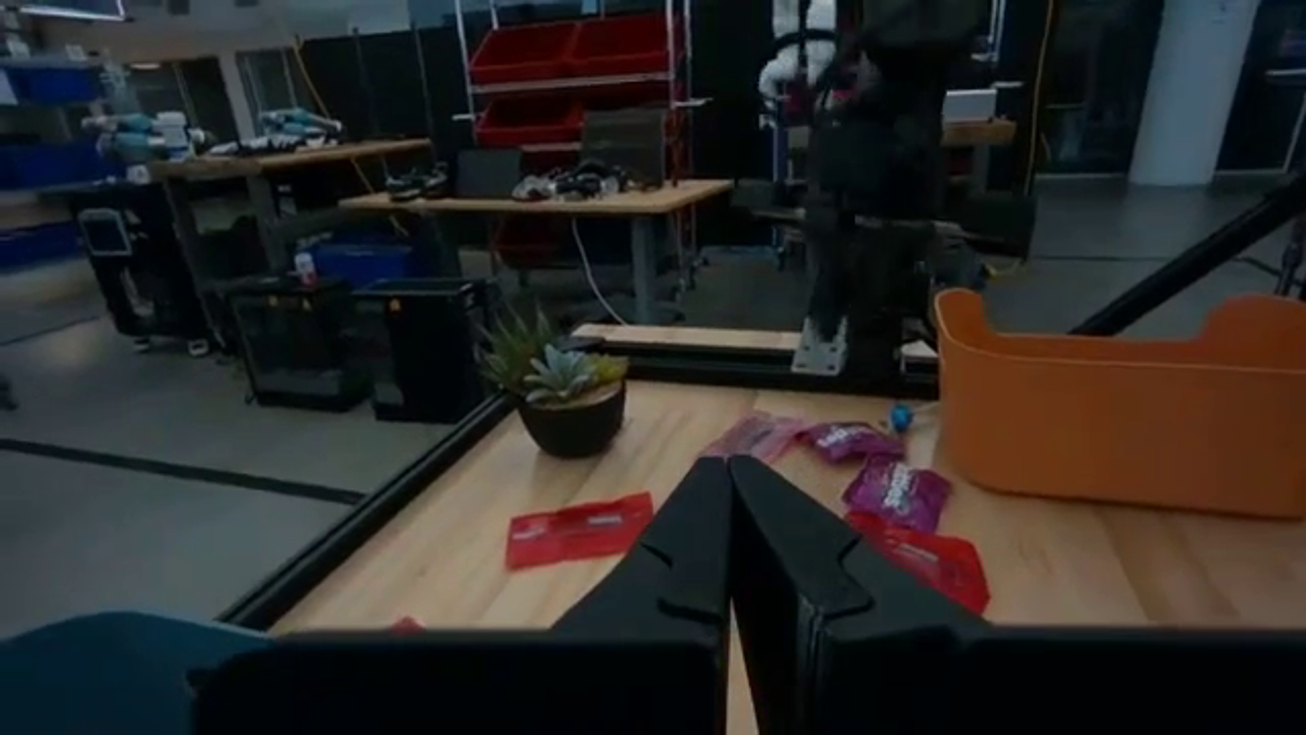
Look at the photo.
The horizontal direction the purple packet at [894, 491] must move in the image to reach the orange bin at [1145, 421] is right.
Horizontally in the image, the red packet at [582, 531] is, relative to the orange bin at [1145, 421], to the left.
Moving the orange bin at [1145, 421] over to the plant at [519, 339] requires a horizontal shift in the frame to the left.
